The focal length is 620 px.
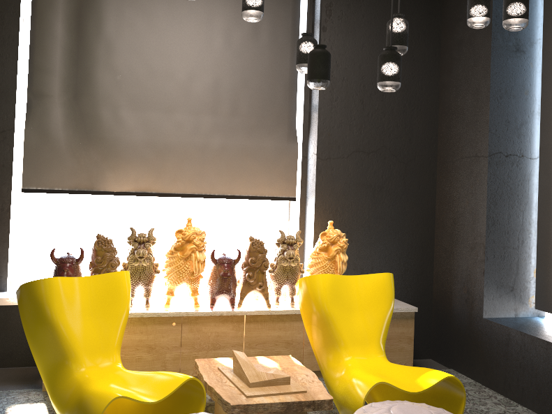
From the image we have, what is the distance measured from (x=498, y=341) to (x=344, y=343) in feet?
4.54

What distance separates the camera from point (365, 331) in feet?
13.0

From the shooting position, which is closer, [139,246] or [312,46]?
[312,46]

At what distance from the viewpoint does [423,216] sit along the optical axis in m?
5.34

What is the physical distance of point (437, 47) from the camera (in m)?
5.31

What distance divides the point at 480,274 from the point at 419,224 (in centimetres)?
73

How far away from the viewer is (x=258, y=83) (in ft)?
16.6

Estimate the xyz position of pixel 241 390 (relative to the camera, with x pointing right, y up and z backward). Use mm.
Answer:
(-191, -993, -3418)

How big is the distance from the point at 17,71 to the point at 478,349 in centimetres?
404

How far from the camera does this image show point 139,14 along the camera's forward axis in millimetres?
4724

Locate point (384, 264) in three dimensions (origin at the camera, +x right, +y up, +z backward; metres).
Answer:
(0.91, -0.48, -5.25)

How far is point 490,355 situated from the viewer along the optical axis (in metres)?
4.67

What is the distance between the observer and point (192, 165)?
492 cm

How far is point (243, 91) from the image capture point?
198 inches

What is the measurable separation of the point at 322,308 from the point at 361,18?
99.9 inches

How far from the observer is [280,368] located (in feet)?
12.7

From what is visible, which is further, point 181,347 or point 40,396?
point 181,347

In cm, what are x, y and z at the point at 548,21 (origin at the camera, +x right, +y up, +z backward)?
(207, 141, -471)

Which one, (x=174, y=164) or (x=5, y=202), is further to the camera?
(x=174, y=164)

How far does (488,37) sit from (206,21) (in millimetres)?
2197

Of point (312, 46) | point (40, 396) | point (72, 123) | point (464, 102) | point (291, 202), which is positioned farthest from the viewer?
point (291, 202)

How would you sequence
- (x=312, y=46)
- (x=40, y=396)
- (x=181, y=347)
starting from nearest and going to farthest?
(x=312, y=46) < (x=40, y=396) < (x=181, y=347)

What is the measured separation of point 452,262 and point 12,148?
356cm
